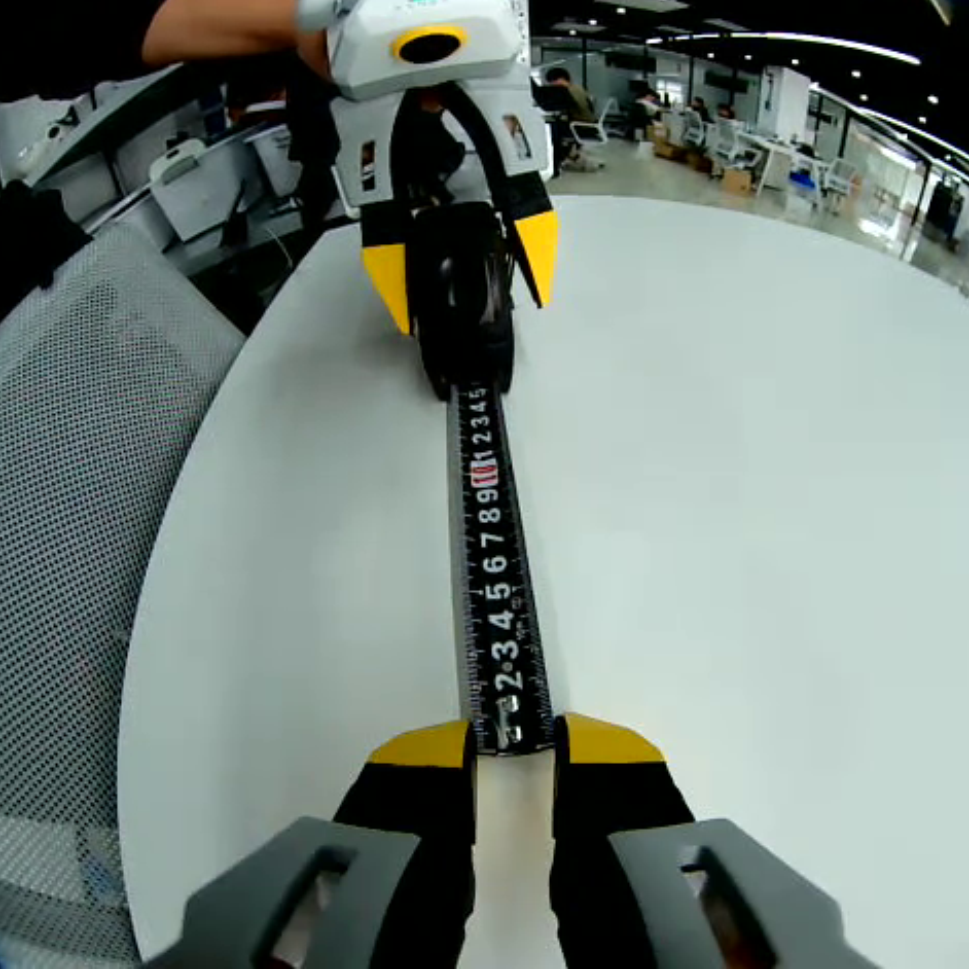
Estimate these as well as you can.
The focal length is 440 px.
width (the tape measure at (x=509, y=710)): 2.5 centimeters
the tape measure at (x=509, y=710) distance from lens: 11.7 centimeters
